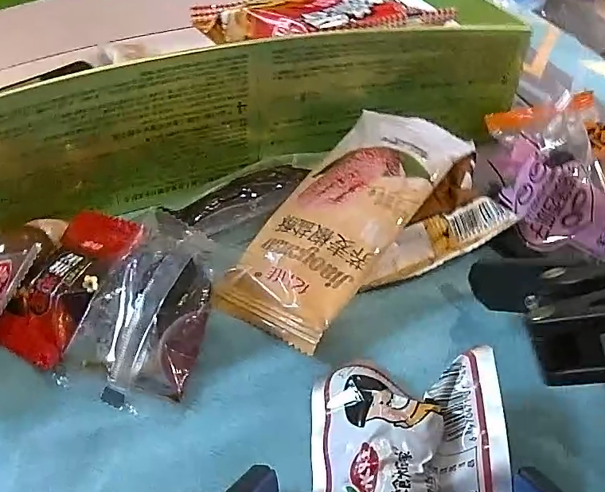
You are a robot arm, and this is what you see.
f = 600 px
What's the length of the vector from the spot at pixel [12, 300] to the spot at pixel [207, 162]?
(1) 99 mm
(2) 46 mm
(1)
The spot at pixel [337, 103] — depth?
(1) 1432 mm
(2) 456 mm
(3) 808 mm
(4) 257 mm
(4)
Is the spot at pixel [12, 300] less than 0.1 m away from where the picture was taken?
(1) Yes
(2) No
(2)
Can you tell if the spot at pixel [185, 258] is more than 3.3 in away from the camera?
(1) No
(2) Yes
(2)
